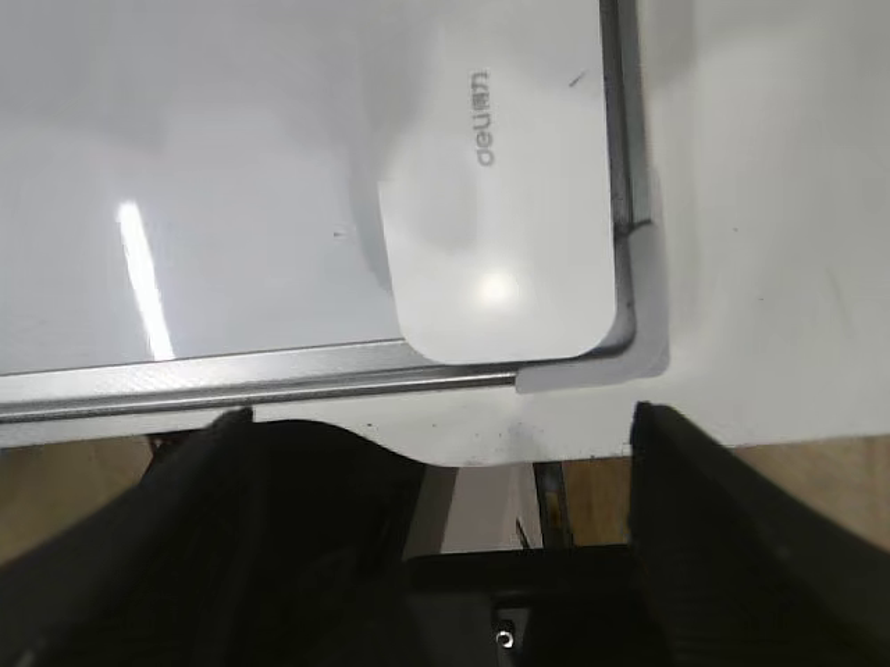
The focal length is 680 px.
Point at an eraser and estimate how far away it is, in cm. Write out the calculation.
Pixel: (501, 209)
Edges: (377, 185), (609, 176)
Span in pixels = √((609 − 377)² + (185 − 176)²) = 232 px
Real span ≈ 6.0 cm
Depth = focal length × real span ÷ span in pixels = 680 × 6.0 ÷ 232 = 17.6 cm
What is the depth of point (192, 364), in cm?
23.6
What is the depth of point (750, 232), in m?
0.21
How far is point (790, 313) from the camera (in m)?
0.22
